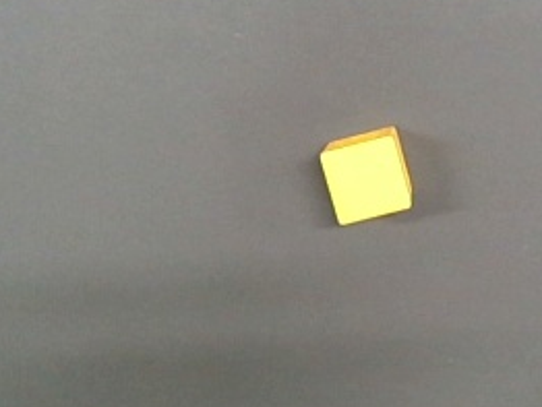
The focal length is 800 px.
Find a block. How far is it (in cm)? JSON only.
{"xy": [365, 168], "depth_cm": 52.1}
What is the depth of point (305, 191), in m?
0.578
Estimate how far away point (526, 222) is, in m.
0.576
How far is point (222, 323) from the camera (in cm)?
59.8
